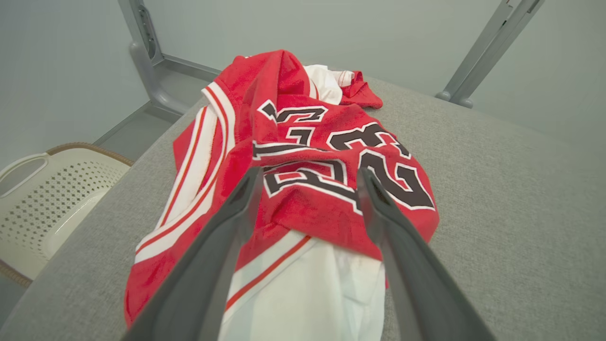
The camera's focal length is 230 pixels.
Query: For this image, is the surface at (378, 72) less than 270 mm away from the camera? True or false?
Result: false
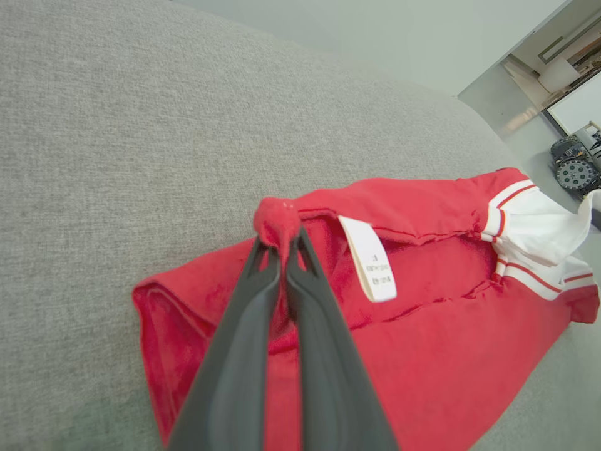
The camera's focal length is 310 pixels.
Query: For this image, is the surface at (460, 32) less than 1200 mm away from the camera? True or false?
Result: true
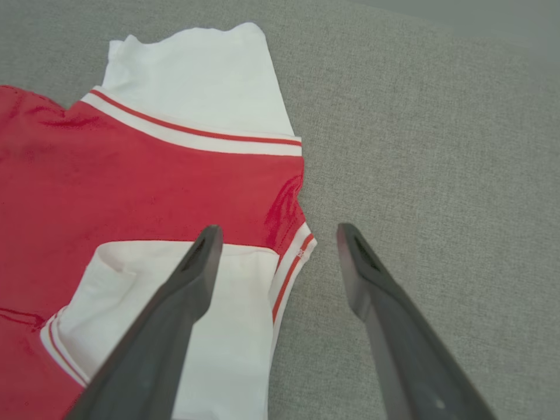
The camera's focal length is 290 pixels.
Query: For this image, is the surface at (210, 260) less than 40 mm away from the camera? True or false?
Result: false
